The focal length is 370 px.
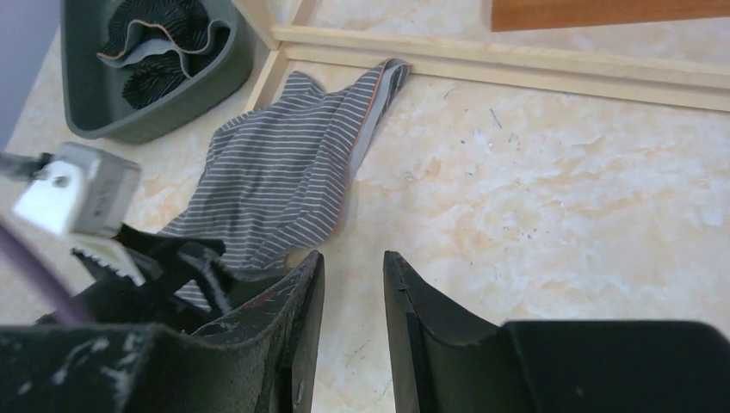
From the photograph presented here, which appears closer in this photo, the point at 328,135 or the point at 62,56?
the point at 328,135

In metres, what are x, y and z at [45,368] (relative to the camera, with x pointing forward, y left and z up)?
(0.031, 0.027, -0.014)

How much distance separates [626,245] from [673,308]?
0.177ft

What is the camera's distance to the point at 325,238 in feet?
1.231

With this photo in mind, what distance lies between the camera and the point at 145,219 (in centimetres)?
45.4

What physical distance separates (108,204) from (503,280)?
287 mm

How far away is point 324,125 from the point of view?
38.7 cm

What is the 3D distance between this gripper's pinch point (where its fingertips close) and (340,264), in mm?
217

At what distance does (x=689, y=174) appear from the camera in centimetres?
29.8

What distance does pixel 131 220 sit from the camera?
0.461m

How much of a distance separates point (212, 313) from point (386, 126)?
0.253 m

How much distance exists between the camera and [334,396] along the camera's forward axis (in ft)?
1.079

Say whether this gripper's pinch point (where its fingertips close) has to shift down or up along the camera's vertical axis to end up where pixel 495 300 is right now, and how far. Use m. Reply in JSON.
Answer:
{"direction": "down", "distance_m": 0.057}

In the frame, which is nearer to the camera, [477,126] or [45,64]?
[477,126]

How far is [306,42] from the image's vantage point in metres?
0.427

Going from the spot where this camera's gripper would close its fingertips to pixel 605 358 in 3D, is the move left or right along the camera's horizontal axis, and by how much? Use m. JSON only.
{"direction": "right", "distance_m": 0.025}

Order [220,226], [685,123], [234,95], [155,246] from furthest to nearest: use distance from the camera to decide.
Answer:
1. [234,95]
2. [220,226]
3. [685,123]
4. [155,246]

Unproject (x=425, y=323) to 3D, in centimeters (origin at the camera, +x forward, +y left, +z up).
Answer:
(7.8, -1.3, -2.4)

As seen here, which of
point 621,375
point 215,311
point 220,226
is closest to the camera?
point 621,375

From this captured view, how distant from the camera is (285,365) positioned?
7.5cm

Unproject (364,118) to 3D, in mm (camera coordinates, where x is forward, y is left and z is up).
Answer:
(386, 1, 94)

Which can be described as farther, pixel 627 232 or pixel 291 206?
pixel 291 206

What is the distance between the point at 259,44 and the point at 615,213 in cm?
44.3

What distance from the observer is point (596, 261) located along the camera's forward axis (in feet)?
0.983

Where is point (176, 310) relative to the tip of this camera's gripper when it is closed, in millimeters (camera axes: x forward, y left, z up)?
(78, 112, -42)

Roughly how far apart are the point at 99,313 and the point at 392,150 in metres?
0.277

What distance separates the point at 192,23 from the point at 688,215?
22.61 inches
